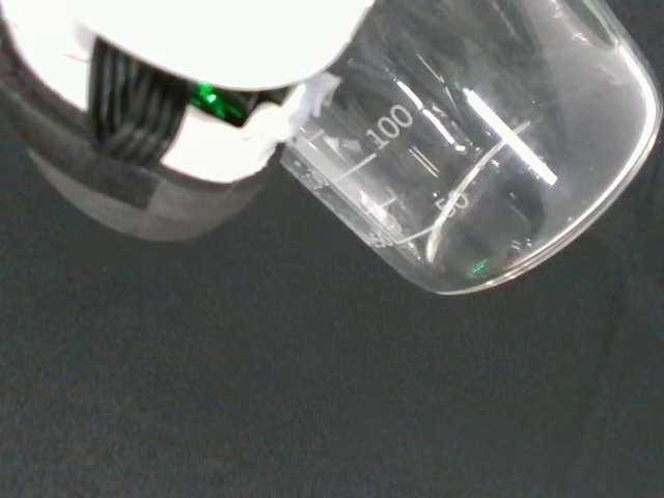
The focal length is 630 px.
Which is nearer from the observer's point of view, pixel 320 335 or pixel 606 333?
pixel 320 335

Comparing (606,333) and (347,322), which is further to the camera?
(606,333)

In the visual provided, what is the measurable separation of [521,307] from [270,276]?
0.125 m

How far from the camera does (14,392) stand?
0.749 ft

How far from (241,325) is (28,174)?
0.098 metres

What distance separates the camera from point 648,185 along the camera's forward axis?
0.341 metres

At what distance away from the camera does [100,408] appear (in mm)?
238

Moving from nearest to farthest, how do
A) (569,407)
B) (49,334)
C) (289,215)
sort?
(49,334)
(289,215)
(569,407)

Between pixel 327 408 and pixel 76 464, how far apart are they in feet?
0.322

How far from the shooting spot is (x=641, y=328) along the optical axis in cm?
33.1

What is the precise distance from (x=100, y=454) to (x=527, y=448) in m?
0.189

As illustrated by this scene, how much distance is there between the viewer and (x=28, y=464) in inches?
8.95

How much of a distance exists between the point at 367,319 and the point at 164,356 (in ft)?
0.286

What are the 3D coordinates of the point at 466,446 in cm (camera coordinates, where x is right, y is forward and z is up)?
(6.0, 28.9, -8.9)

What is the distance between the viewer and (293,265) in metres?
0.269

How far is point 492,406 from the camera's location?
0.973 feet

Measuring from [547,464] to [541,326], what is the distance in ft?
0.213

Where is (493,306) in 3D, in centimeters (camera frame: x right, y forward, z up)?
(7.5, 30.2, -2.7)

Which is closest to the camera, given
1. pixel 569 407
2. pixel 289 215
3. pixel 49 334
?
pixel 49 334

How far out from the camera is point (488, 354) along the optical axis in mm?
298

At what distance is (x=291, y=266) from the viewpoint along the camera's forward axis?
269 millimetres

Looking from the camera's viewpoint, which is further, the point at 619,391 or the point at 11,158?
the point at 619,391

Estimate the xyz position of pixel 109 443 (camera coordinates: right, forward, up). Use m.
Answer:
(-0.084, 0.238, -0.072)
